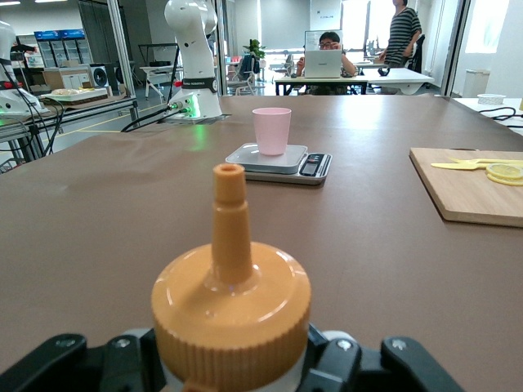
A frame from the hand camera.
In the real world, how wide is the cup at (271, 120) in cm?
6.5cm

